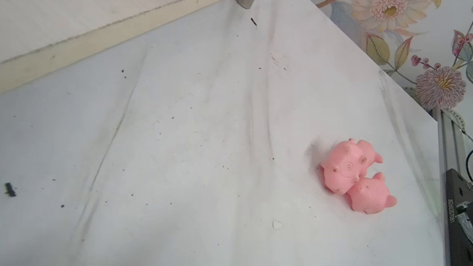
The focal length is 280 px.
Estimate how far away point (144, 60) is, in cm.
24.1
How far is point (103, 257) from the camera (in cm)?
14.8
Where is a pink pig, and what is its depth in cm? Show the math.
Location: (369, 195)
Endpoints: (351, 203), (387, 187)
Size in the image = √((387 - 351)² + (203 - 187)²) = 39 px
Real size ≈ 3.8 cm
Distance from the camera = focal length × real size / size in the image = 280 × 3.8 / 39 = 27.3 cm
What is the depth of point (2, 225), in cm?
13.5
